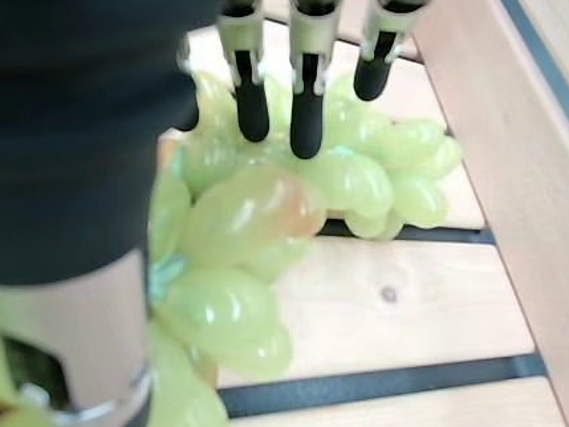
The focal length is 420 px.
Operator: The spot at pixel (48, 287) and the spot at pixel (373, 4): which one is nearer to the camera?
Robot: the spot at pixel (48, 287)
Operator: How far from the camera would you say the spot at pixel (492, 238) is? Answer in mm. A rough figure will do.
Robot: 251mm
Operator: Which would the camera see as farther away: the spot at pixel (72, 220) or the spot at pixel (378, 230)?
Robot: the spot at pixel (378, 230)
